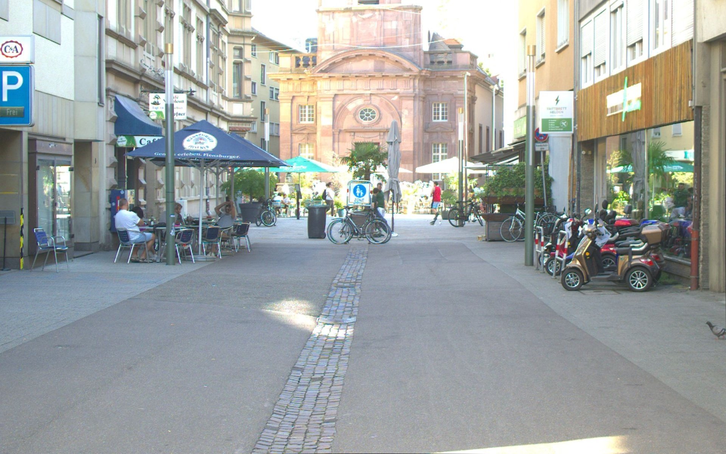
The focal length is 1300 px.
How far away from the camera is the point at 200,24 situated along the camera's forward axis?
44434 mm

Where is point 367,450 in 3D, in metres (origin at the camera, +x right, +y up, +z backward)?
(0.04, -1.39, -7.95)

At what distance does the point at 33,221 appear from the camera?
23.9 metres

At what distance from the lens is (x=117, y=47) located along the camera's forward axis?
29.3 m

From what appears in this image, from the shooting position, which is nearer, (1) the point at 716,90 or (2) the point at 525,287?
(1) the point at 716,90

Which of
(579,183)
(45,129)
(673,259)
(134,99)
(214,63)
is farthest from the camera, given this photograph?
(214,63)

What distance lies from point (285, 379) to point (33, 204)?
1406 cm

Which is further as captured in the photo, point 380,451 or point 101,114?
point 101,114

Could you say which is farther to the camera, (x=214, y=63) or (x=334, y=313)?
(x=214, y=63)

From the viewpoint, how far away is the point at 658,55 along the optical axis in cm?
2326

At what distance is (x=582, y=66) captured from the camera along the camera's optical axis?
33177 mm

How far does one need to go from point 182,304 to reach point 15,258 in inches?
304

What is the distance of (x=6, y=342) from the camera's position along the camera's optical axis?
42.7 ft

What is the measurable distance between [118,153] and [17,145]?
7.38 metres

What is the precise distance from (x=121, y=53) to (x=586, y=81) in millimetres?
11526

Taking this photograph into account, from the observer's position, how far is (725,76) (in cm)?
1919

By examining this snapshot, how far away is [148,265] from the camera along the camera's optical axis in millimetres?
25834

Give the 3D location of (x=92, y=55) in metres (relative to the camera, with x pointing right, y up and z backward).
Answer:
(-5.83, 3.60, -28.15)

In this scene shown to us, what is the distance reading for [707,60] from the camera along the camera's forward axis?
64.2 ft

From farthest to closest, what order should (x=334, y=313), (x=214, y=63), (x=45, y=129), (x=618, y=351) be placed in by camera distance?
(x=214, y=63) > (x=45, y=129) > (x=334, y=313) > (x=618, y=351)

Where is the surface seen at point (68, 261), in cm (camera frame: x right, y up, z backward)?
(-526, -70, -2333)

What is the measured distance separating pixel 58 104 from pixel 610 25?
1209 cm

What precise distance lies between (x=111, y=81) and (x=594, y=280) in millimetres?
13381
